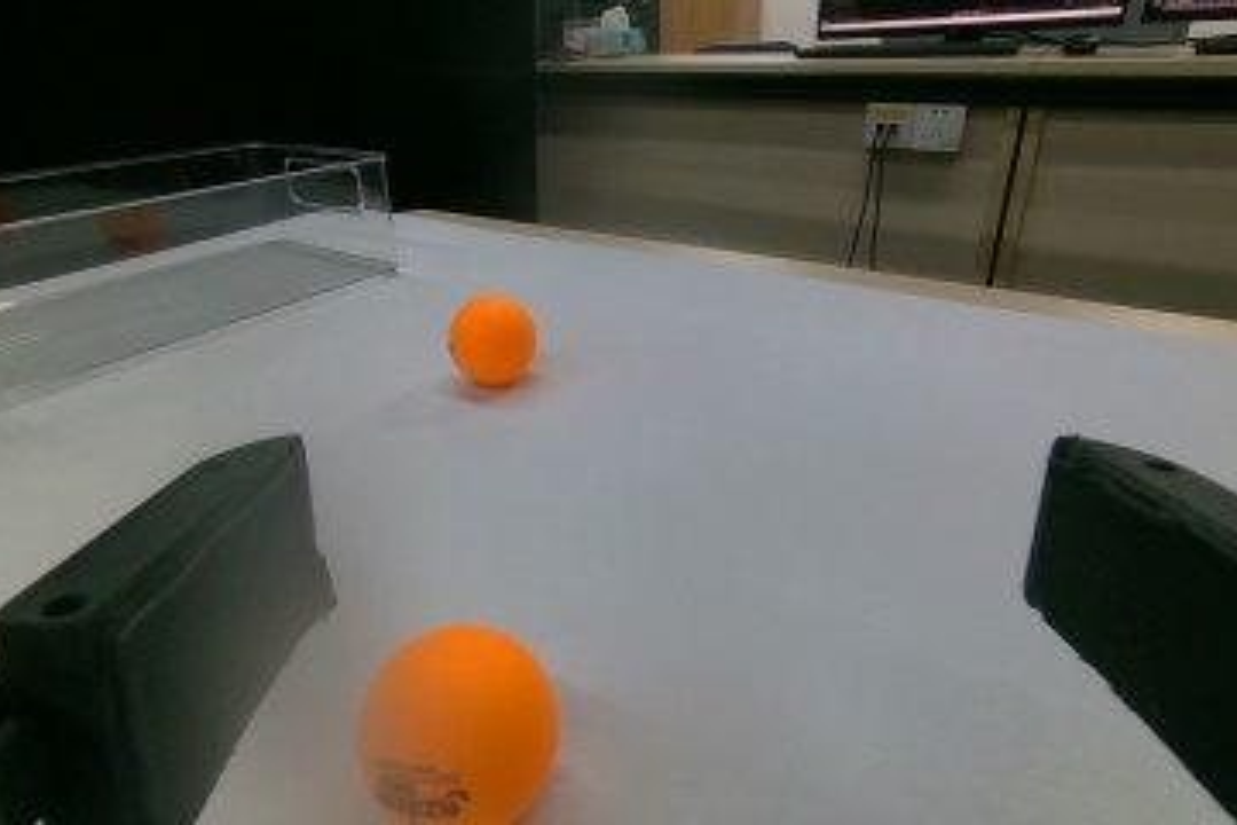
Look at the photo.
Edge to edge, how wide is the orange ball near (493, 328)? Measure in cm. Number only.
Answer: 3.6
What's the distance from my viewpoint to the orange ball near (493, 328)? Measure in cm. Number only.
Answer: 32.4
